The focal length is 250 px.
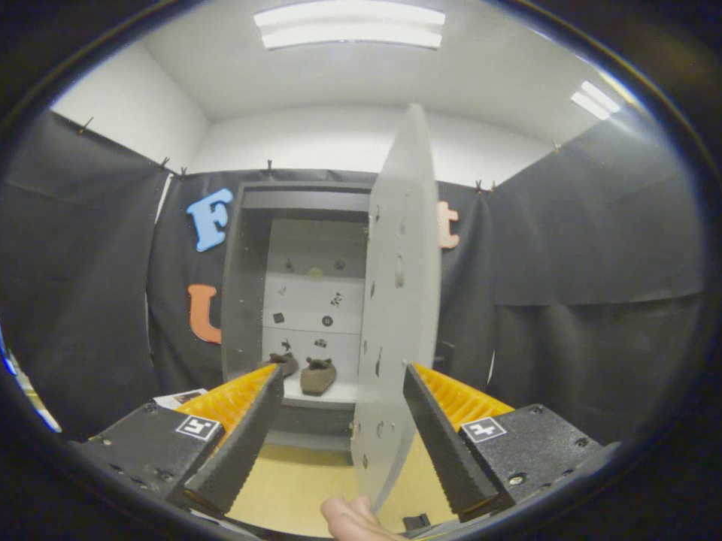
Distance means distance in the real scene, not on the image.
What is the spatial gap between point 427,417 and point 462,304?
3.885 feet

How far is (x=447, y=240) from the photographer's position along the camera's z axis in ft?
4.055

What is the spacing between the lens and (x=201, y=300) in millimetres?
981

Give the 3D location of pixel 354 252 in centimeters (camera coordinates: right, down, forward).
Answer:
(-2.3, -7.4, 89.7)

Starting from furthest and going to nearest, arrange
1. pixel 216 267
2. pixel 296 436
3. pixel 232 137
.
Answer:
1. pixel 232 137
2. pixel 216 267
3. pixel 296 436

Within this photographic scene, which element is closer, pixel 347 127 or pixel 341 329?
pixel 341 329

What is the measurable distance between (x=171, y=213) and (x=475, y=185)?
1820 mm

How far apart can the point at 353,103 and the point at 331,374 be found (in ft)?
7.145

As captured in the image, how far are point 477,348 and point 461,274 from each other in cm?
45.1

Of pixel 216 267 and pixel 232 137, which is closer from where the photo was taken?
pixel 216 267

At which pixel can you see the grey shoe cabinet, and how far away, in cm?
[304,285], 85.5 cm

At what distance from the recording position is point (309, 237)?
2.939ft

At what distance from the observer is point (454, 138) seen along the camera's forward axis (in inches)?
58.03

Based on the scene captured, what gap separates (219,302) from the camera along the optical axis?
3.275 ft

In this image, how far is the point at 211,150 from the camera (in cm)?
145.1

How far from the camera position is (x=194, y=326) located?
0.947 m

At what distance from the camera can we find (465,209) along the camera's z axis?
1.289m

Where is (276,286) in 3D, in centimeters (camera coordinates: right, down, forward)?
(-30.2, 6.5, 84.4)
